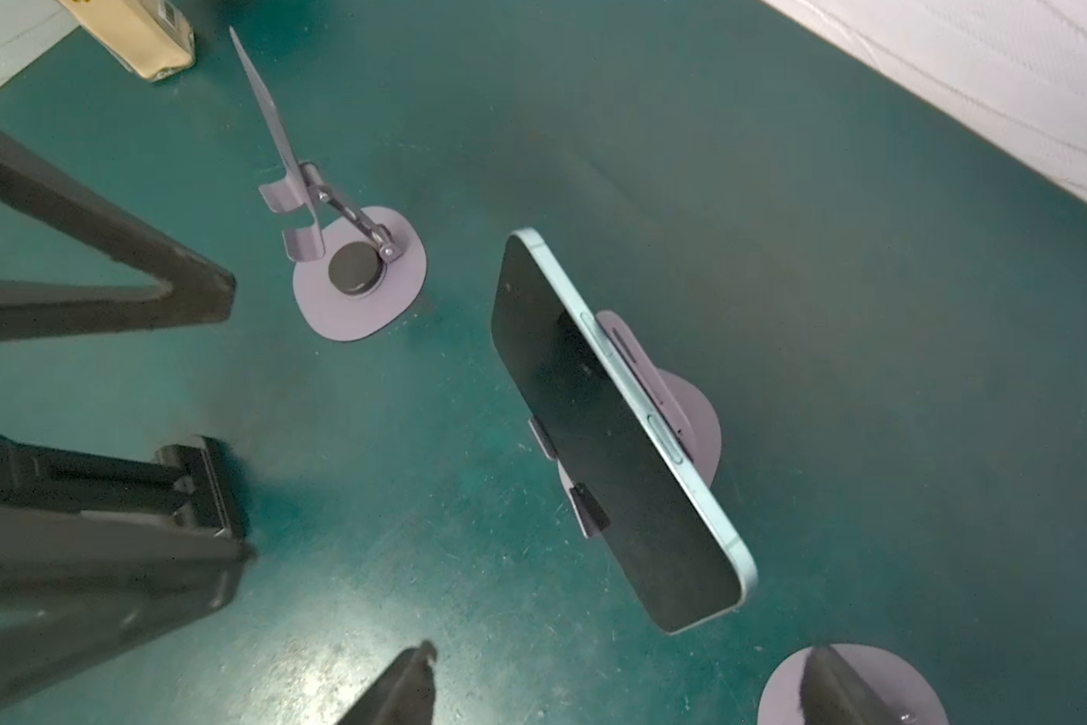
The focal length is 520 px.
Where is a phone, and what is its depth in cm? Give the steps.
Location: (669, 533)
Edges: (500, 273), (719, 614)
Apparent size = sqrt((719 - 500)^2 + (614 - 273)^2) = 405 px
Real size ≈ 14.4 cm
Depth = focal length * real size / apparent size = 520 * 14.4 / 405 = 18.5 cm
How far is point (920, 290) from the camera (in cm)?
28.8
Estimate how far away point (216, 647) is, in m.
0.27
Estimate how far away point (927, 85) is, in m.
0.32
